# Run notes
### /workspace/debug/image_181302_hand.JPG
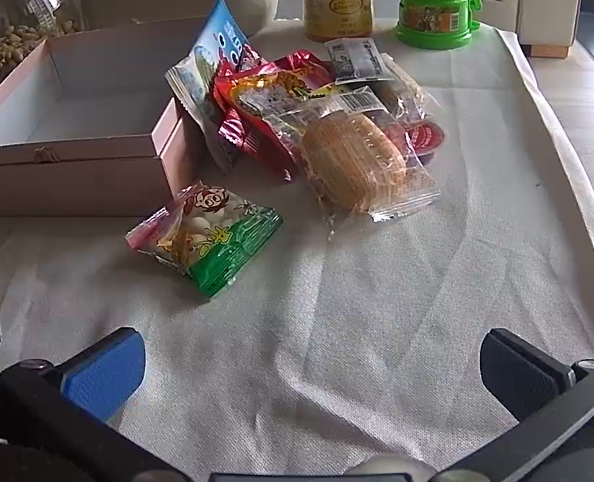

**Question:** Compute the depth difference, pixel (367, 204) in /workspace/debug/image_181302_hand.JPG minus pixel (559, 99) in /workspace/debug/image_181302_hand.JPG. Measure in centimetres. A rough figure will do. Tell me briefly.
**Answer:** That's about -109 cm.

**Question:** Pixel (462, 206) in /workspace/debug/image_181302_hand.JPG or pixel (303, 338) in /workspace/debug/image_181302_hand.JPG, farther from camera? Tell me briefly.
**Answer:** Pixel (462, 206) in /workspace/debug/image_181302_hand.JPG lies farther out.

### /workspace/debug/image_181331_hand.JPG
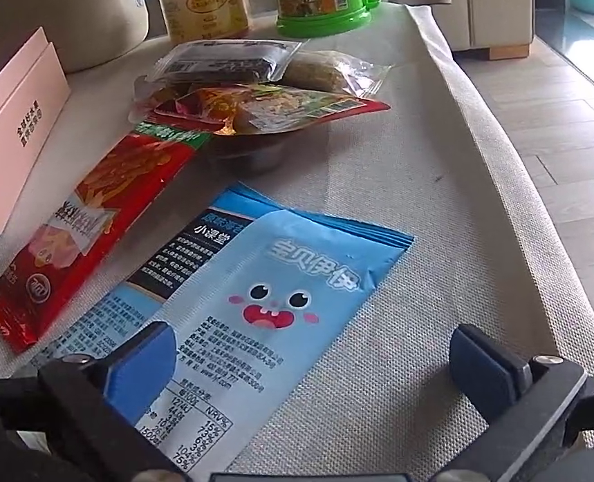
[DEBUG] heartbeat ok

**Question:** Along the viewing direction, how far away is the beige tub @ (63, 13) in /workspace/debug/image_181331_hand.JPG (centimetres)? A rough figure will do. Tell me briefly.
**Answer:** Estimated at 42 cm.

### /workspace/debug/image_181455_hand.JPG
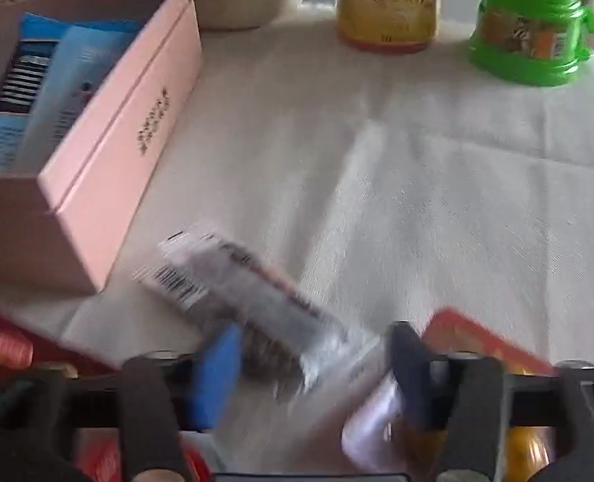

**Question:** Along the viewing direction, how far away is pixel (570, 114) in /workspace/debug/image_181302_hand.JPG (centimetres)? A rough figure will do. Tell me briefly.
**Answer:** Roughly 135 cm.

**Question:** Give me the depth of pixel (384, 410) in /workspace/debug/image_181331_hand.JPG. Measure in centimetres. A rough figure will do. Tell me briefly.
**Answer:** That's 15 cm.

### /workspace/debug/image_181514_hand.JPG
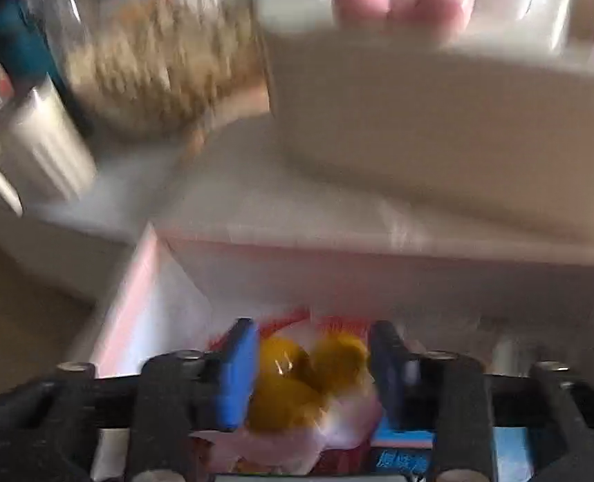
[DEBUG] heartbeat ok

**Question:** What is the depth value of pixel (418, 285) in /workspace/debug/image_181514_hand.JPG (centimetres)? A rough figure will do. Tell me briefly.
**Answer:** Estimated at 20 cm.

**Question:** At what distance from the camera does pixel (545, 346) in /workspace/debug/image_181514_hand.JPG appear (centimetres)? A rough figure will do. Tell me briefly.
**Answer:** Maybe 18 cm.

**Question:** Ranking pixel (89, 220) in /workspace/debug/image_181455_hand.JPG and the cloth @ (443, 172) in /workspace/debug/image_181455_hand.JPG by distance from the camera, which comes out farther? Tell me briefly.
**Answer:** That's the cloth @ (443, 172) in /workspace/debug/image_181455_hand.JPG.

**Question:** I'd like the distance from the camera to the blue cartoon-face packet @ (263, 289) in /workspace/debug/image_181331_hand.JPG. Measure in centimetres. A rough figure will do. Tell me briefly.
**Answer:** I'd say 18 cm.

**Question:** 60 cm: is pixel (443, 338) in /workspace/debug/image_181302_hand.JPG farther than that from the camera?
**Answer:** No

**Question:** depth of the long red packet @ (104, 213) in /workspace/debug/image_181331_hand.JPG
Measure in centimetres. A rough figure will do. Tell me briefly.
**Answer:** I'd estimate 22 cm.

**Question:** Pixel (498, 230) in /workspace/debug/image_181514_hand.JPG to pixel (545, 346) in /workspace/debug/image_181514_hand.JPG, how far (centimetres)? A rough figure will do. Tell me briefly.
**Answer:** Straight line: 9 cm.

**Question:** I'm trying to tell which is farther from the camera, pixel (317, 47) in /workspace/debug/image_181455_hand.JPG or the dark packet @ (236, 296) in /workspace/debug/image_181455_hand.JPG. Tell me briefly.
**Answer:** Pixel (317, 47) in /workspace/debug/image_181455_hand.JPG lies farther out.

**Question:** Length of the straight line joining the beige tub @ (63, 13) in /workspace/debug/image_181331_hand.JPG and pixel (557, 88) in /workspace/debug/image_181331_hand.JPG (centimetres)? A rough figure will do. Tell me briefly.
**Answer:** roughly 141 cm

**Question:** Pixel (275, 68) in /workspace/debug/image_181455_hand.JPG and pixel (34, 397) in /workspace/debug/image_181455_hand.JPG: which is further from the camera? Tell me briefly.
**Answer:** Pixel (275, 68) in /workspace/debug/image_181455_hand.JPG is the more distant one.

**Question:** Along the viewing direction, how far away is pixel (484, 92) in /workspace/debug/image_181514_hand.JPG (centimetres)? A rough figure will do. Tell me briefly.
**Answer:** The camera is 20 cm from pixel (484, 92) in /workspace/debug/image_181514_hand.JPG.

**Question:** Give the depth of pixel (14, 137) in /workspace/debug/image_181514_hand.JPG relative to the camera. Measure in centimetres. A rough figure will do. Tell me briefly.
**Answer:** Estimated at 49 cm.

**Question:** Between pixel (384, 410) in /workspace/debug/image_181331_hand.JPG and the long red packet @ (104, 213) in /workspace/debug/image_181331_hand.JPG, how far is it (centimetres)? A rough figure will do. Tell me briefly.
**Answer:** Straight line: 15 cm.

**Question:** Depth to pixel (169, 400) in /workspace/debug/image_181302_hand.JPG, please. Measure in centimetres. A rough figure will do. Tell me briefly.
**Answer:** Looks like 25 cm.

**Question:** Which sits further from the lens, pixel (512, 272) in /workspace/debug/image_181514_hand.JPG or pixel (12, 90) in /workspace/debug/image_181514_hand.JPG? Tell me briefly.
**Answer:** Pixel (12, 90) in /workspace/debug/image_181514_hand.JPG is further away.

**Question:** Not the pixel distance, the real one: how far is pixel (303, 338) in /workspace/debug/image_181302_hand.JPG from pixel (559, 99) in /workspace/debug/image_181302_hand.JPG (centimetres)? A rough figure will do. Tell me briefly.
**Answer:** Around 148 cm, point to point.

